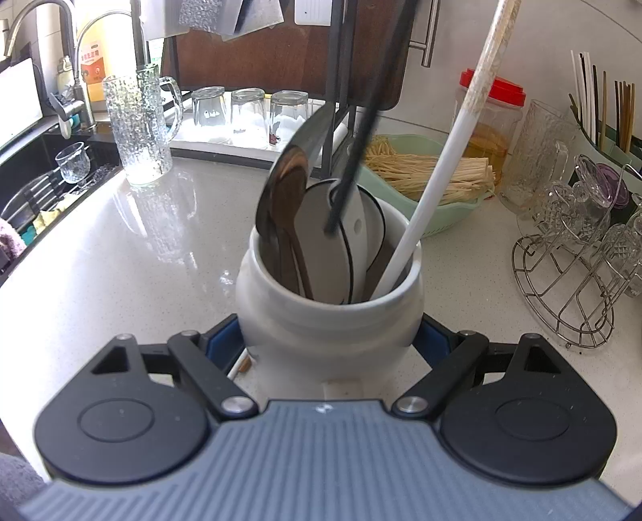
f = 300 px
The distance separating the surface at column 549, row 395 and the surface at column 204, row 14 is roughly 16.7 inches.
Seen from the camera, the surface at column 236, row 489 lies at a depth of 1.3 inches.
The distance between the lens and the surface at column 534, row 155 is 12.8 inches.
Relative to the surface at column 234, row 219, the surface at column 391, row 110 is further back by 3.9 inches.
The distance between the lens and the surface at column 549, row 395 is 1.9 inches.
